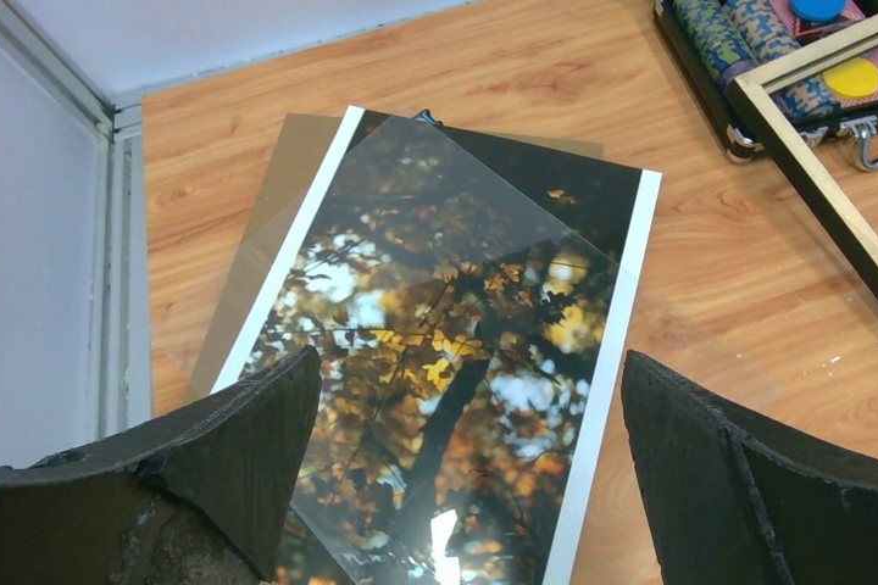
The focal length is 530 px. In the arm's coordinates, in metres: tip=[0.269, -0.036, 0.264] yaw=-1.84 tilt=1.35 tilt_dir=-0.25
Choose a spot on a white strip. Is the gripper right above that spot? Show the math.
White strip: pixel (282, 267)
Where the gripper would land: (506, 477)
Error right in the picture ≈ -0.187 m
Error up in the picture ≈ 0.171 m
Picture right, in the arm's axes = (cos(yaw), sin(yaw)) = (cos(-1.84), sin(-1.84)) = (-0.266, -0.964)
Picture up, in the arm's axes = (-sin(yaw), cos(yaw)) = (0.964, -0.266)
Move = error right * picture right + error up * picture up = -0.187 * (-0.266, -0.964) + 0.171 * (0.964, -0.266) = (0.215, 0.135) m
Goal = tip + move = (0.269, -0.036) + (0.215, 0.135) = (0.484, 0.099) m
Length of the move = sqrt(0.215^2 + 0.135^2) = 0.254 m
Lined up (within 0.02 m)? 0.254 >= 0.02, so no
